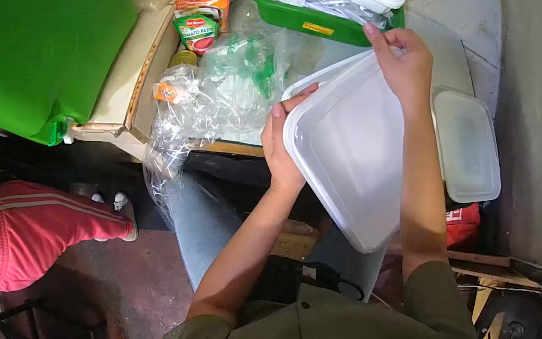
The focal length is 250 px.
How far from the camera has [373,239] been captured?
0.459 metres

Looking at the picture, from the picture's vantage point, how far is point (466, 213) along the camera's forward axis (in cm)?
115.8

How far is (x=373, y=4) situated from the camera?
432 millimetres

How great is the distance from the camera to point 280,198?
34.1 centimetres

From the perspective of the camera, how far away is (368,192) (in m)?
0.427

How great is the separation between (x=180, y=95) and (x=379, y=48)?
38.3 centimetres

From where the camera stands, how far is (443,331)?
18.0 centimetres

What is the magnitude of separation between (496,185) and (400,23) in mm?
541

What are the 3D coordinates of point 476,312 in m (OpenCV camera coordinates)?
(0.907, 0.611, 0.684)

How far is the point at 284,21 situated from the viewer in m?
0.537

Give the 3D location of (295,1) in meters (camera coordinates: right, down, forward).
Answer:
(0.044, -0.379, 0.467)

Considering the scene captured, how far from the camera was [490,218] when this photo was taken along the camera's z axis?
3.757ft

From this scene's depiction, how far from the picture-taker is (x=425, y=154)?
29.2 centimetres

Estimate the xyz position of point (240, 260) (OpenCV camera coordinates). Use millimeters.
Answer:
(-46, 130, 343)

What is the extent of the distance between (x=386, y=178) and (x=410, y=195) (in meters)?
0.125

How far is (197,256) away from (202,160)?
22.3 centimetres

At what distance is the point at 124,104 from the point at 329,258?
0.582 m
